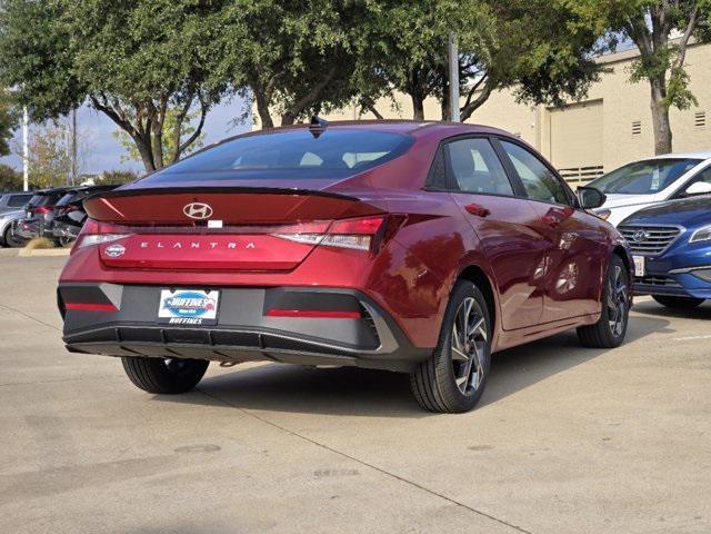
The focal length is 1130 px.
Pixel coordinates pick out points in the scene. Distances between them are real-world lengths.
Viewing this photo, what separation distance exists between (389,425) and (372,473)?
102cm

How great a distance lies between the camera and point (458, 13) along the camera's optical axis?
24.3 metres

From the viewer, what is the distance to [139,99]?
27.9 meters

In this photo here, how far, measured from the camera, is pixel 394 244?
5.54 metres

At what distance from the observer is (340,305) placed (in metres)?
5.40

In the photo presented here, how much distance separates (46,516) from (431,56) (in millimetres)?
26095

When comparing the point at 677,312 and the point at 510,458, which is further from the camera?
the point at 677,312

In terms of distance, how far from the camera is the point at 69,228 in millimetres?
27375

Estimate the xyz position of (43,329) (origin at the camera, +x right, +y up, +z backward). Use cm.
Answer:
(-295, -59, -1069)

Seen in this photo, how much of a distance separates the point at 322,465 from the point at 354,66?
74.5ft

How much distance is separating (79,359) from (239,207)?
140 inches

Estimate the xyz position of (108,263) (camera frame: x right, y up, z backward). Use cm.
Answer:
(-128, 2, -588)

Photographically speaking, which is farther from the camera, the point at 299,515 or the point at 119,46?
the point at 119,46

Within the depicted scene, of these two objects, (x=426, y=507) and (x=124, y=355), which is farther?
(x=124, y=355)

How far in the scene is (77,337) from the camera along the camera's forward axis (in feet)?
19.6

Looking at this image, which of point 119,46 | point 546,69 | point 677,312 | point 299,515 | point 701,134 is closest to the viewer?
point 299,515

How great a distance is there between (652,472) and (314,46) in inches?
821

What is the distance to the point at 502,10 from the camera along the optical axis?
30328mm

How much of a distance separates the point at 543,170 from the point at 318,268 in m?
2.95

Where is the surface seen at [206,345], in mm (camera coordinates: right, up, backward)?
(-742, -389, -5609)

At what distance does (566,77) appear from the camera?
33.4 meters

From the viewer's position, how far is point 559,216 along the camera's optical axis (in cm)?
759

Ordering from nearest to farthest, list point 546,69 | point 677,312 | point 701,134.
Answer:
1. point 677,312
2. point 546,69
3. point 701,134
